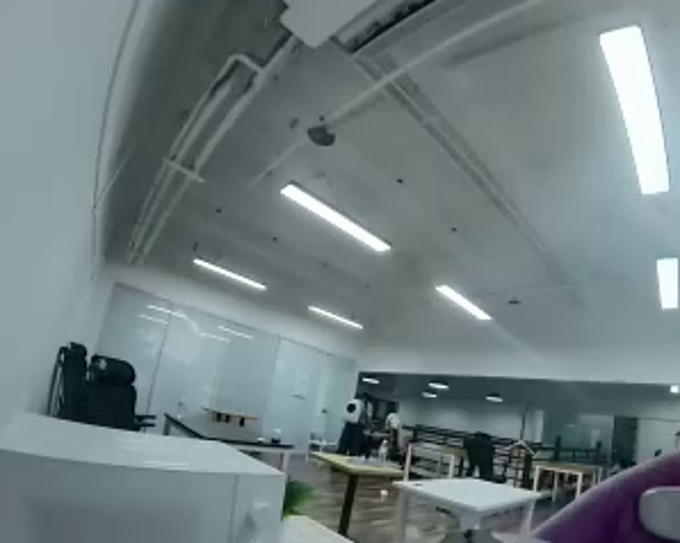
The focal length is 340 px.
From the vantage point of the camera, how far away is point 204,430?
279.7 cm

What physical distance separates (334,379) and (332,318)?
3.797 ft

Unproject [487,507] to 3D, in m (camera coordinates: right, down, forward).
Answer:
(0.673, 1.164, 1.325)

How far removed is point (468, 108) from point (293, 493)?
9.051 ft

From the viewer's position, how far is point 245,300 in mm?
6493

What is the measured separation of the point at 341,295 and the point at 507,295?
10.269ft

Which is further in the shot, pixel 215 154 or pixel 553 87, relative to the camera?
pixel 215 154

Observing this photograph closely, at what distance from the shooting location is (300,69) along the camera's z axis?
2.894 m

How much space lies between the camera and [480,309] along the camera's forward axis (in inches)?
179.16

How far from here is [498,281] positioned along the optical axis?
4857 millimetres

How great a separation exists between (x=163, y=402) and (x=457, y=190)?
5.329 m

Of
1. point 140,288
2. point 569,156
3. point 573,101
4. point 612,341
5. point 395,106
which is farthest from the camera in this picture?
point 140,288

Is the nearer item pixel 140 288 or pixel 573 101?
pixel 573 101

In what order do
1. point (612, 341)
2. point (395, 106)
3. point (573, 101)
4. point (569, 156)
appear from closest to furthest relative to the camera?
point (573, 101) < point (569, 156) < point (395, 106) < point (612, 341)

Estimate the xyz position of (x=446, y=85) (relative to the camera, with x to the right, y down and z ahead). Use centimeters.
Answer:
(68.7, -140.4, 244.9)

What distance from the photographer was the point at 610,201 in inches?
101.63

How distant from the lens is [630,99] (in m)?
1.334

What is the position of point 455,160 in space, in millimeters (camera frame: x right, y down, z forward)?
(927, -983, 2897)

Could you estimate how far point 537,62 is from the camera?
1.957 m

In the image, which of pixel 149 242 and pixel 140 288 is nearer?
pixel 149 242

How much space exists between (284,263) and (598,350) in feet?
17.503

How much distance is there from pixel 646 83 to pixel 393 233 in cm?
373.1

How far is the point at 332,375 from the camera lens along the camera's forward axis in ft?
20.432
